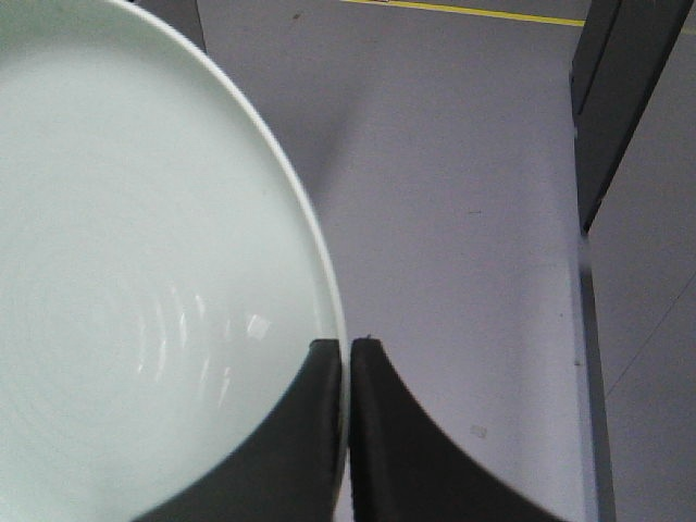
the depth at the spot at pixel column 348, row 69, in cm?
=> approx. 200.9 cm
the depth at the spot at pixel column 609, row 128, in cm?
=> approx. 128.3 cm
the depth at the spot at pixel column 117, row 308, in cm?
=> approx. 15.2 cm
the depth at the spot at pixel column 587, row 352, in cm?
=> approx. 114.6 cm
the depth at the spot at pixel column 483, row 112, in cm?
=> approx. 179.8 cm
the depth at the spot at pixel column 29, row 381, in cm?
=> approx. 15.8 cm
